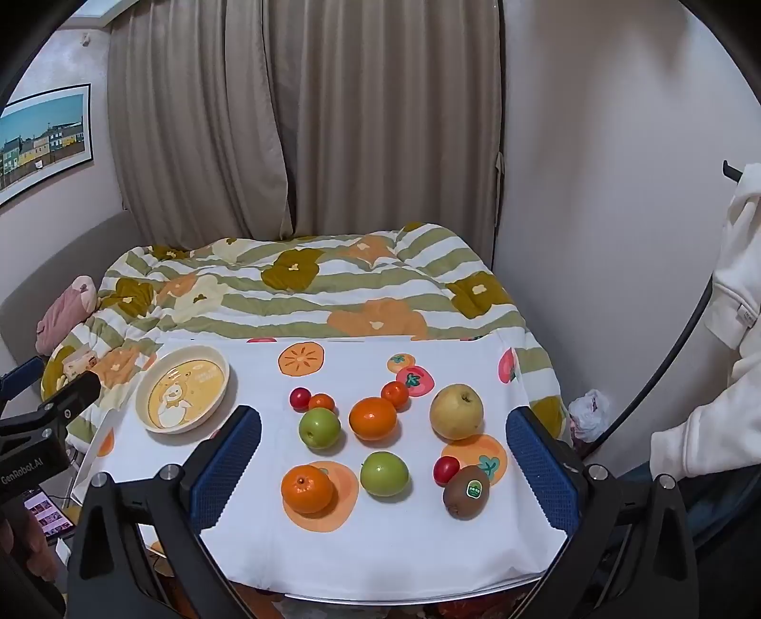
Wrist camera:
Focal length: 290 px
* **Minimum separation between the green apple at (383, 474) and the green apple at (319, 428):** 2.2 in
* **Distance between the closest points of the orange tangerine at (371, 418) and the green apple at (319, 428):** 0.6 in
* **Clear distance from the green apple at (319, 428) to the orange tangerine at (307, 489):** 1.4 in
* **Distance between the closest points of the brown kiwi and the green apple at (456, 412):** 1.9 in
